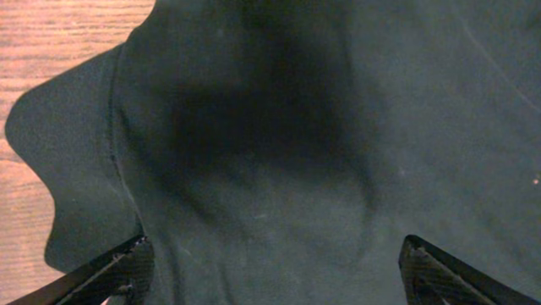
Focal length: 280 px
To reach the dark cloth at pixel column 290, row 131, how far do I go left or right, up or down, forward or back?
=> right 13 millimetres; up 1 millimetre; forward 108 millimetres
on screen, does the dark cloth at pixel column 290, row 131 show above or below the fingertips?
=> above
